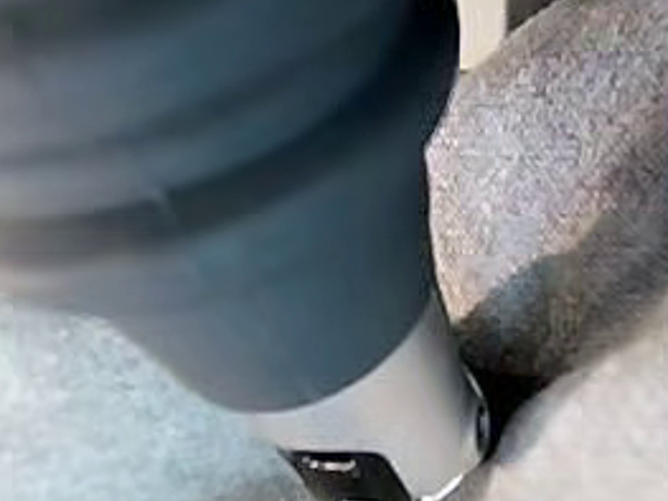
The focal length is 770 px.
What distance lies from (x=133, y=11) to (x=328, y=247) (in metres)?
0.03

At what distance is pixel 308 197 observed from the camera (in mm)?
63

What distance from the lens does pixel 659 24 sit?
101 mm

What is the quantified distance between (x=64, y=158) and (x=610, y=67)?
0.08 metres

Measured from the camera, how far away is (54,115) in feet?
0.18

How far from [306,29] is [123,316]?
3.2 cm

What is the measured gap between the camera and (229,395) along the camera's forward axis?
0.08m

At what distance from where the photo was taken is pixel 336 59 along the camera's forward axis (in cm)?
5.8

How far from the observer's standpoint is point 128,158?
0.06 meters

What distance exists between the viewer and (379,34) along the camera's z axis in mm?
60

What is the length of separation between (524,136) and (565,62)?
0.042ft

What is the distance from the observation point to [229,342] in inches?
2.94

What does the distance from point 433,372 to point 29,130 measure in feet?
0.16

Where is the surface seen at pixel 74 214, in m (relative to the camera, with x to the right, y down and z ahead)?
(-0.020, -0.003, 0.064)

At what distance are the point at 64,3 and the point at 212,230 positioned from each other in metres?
0.02

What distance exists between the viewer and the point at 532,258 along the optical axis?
0.11 metres

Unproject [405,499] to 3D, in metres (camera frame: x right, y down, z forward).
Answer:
(0.009, 0.030, 0.095)

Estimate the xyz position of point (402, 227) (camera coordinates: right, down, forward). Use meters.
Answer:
(0.007, -0.002, 0.073)
